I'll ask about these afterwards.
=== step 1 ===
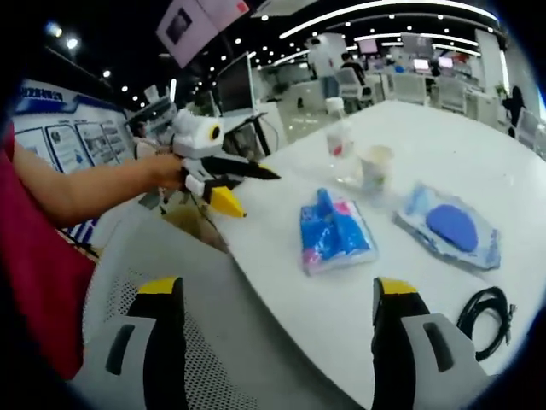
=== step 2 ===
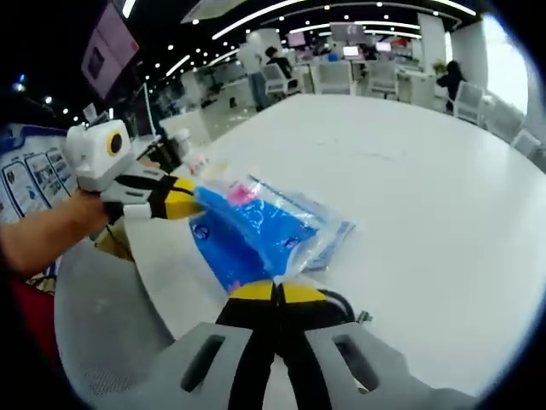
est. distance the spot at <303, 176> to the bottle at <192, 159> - 260 mm
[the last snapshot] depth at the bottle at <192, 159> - 378 mm
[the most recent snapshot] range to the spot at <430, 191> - 276 mm
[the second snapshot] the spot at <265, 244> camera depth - 122 mm
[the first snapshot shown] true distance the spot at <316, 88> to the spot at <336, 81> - 1087 mm
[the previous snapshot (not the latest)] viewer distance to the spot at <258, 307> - 226 mm
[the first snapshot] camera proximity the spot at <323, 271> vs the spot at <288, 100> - the spot at <323, 271>
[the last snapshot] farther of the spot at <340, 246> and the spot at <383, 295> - the spot at <340, 246>
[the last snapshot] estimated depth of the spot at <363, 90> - 2387 mm
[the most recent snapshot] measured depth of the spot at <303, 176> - 407 mm
